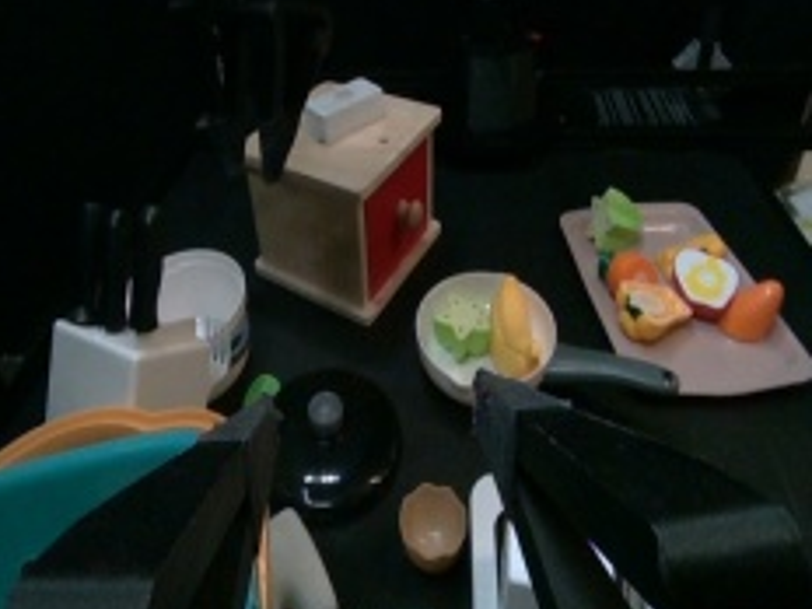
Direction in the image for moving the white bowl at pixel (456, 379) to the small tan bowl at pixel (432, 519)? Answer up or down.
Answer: Down.
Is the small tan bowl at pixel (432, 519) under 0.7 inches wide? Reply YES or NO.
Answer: NO.
